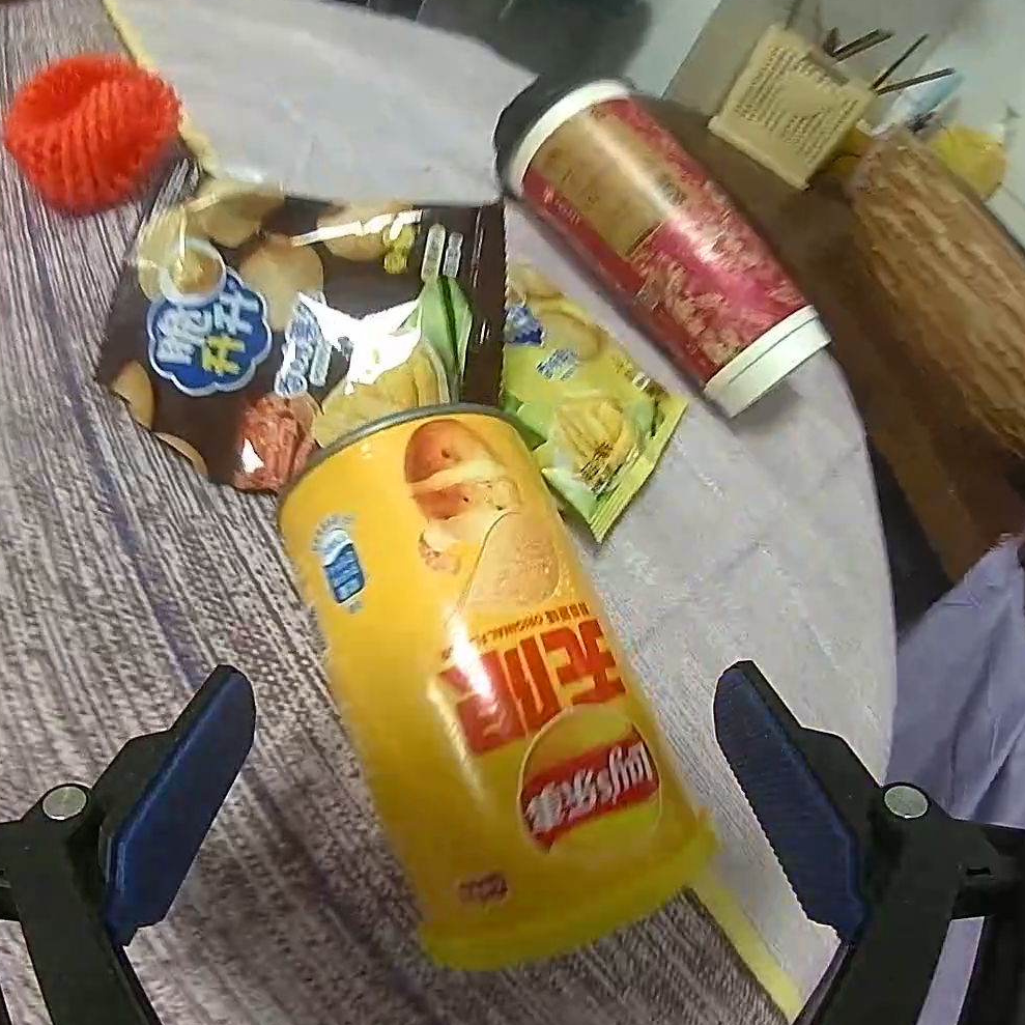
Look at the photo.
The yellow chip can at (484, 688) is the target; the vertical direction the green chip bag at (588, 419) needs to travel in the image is down.
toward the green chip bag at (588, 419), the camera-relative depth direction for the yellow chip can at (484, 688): farther
